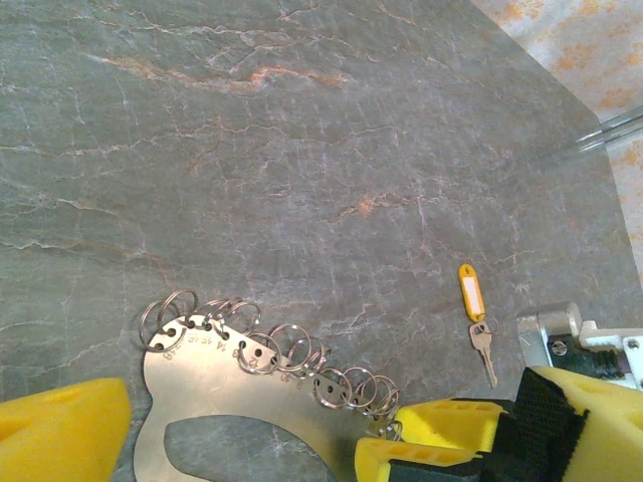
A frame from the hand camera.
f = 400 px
Q1. After exchanging the two side halves of this picture, would the right half contain the small key seen at (484, 353)?
A. yes
B. no
A1. B

Q2. Splitting the image down the middle and listing items per half, on which half's list, left or right, does the small key seen at (484, 353) not appear?
A. right
B. left
A2. B

Q3. Swinging the camera to the right, is the yellow tag seen at (471, 291) lost from view earlier or later than the middle of the current shot?
A. earlier
B. later
A3. B

